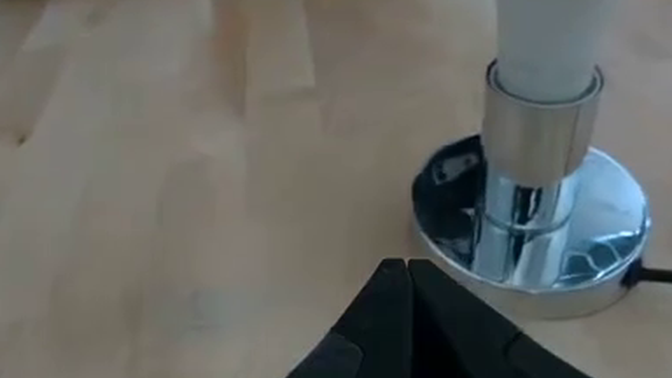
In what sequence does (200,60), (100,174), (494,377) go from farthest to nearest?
(200,60)
(100,174)
(494,377)

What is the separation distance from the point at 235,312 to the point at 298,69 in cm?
18.1

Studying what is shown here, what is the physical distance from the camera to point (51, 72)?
39.0 cm

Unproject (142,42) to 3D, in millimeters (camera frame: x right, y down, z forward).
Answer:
(-137, -104, 407)

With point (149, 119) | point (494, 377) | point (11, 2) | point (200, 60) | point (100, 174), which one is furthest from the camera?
point (11, 2)

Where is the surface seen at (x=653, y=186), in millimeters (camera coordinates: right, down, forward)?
(148, -1, 261)

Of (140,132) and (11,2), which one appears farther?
(11,2)

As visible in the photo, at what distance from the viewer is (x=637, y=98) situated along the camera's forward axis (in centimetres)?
30.9

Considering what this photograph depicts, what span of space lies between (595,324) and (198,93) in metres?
0.25

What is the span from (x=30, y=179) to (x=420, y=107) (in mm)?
215

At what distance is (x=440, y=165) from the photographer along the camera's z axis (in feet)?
0.84

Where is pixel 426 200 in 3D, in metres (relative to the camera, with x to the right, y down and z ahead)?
(0.039, 0.005, 0.247)

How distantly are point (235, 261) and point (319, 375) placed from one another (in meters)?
0.19

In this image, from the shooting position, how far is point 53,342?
232 mm

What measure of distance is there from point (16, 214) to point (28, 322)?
73 mm

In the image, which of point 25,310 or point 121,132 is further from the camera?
point 121,132

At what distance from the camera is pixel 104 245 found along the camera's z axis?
0.876 feet

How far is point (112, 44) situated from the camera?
0.41 m

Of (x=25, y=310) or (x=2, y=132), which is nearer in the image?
(x=25, y=310)

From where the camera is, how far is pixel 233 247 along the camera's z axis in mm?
259

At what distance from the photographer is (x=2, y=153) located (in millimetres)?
328

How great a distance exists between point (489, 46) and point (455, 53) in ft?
0.07

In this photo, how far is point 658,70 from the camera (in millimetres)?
326
